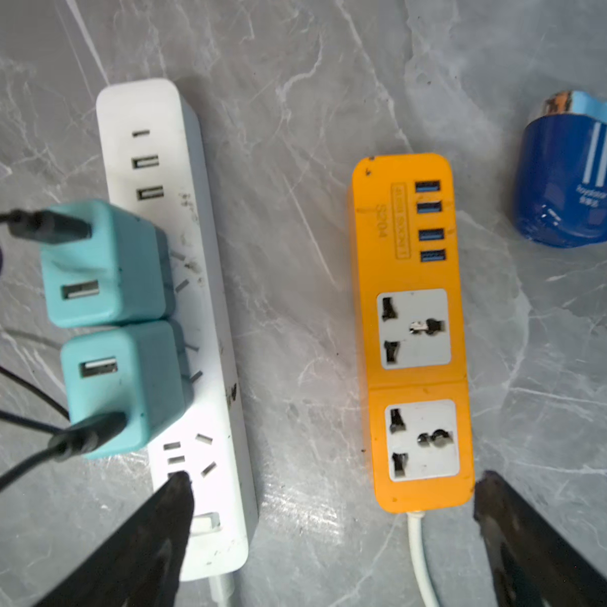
From the fingertips, the distance to the yellow power strip at pixel (401, 190) comes to 12cm.
Measured along the approach axis, the fingertips are short of the blue shaver at pixel (583, 137) by 12cm.
To grasp the blue shaver at pixel (583, 137), the jaws have to slide right.
